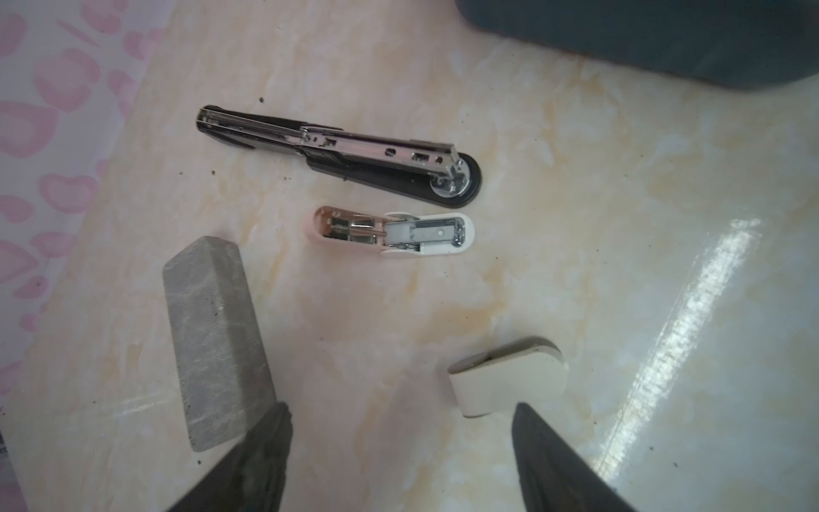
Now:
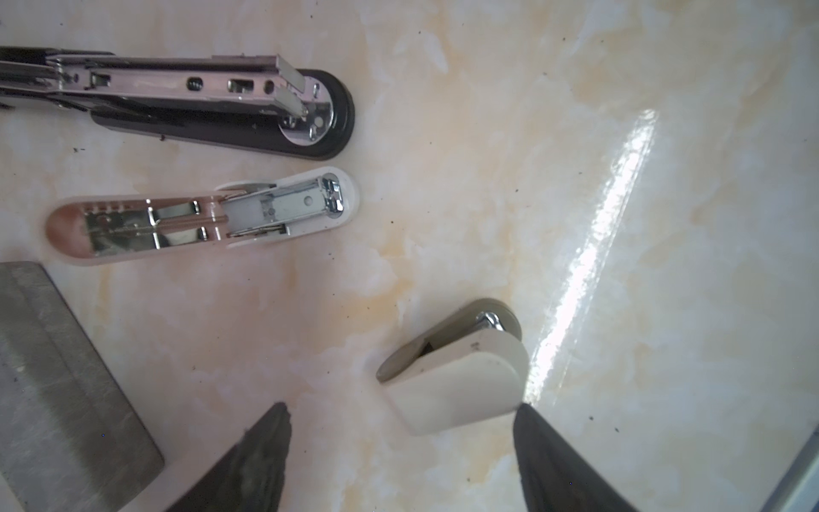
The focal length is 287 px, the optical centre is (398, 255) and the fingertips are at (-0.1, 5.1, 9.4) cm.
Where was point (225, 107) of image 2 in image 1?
[405, 167]
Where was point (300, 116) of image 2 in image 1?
[450, 179]
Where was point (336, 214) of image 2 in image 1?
[458, 244]
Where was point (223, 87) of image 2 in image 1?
[408, 156]
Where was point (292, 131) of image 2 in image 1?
[437, 187]
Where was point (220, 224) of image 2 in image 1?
[381, 236]
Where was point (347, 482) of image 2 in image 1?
[422, 461]
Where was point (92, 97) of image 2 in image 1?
[322, 150]
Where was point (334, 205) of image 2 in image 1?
[458, 238]
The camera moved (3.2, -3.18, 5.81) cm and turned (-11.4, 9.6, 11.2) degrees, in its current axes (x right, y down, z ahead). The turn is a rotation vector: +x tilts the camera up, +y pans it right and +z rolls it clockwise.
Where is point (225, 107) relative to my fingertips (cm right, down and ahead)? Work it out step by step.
In image 1: (405, 167)
Lens distortion: small
Corrected for the turn = (405, 167) rotated by (11.4, -9.6, -11.2) degrees = (330, 103)
Disparity in x = 330 - 225 = 105 px
Pixels from centre = 330 - 398 = -68 px
Depth = (focal length * move right - pixels from centre * move ahead) / disparity = (287 * 3.2 - (-68) * 5.81) / 105 = (918.4 - (-395.08)) / 105 = 1313.48 / 105 = 12.5 cm
Right of the camera: about -7.6 cm
Down from the camera: about -6.0 cm
Offset = (right, down, depth) - fingertips = (-7.6, -6.0, 12.5) - (-0.1, 5.1, 9.4) = (-7.5, -11.1, 3.1) cm
Between the fingers? no
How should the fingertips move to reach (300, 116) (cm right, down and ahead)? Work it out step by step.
In image 1: (450, 179)
Lens distortion: small
Corrected for the turn = (450, 179) rotated by (11.4, -9.6, -11.2) degrees = (381, 111)
Disparity in x = 381 - 300 = 81 px
Pixels from centre = 381 - 398 = -17 px
Depth = (focal length * move right - pixels from centre * move ahead) / disparity = (287 * 3.2 - (-17) * 5.81) / 81 = (918.4 - (-98.77)) / 81 = 1017.17 / 81 = 12.6 cm
Right of the camera: about -4.3 cm
Down from the camera: about -5.7 cm
Offset = (right, down, depth) - fingertips = (-4.3, -5.7, 12.6) - (-0.1, 5.1, 9.4) = (-4.2, -10.8, 3.2) cm
Between the fingers? no
